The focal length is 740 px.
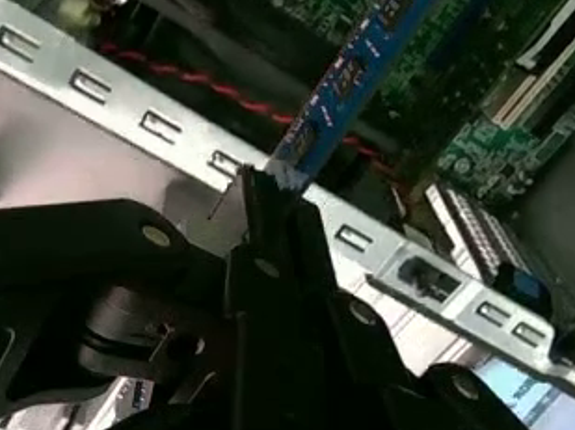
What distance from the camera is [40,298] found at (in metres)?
0.094

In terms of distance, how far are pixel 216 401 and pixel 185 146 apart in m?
0.126

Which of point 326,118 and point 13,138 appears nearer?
point 326,118

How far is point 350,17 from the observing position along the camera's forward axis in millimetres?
353

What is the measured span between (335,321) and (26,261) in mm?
52

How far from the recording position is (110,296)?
105 millimetres

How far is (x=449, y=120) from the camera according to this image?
313 millimetres

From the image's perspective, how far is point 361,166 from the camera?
0.768ft

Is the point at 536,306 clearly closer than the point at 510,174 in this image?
Yes

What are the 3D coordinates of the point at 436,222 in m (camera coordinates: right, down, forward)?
(0.061, 0.004, 0.314)

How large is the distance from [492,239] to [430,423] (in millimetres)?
262

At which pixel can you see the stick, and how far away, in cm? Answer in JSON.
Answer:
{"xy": [373, 54], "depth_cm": 15.7}

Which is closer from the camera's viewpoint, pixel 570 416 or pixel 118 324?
pixel 118 324

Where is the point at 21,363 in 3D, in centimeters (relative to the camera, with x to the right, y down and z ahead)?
(-3.7, 2.1, 9.9)

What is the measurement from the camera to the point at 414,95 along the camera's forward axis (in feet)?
1.214

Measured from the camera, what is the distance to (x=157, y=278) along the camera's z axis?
110 millimetres

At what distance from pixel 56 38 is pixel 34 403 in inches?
4.82

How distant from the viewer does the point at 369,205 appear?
0.755ft
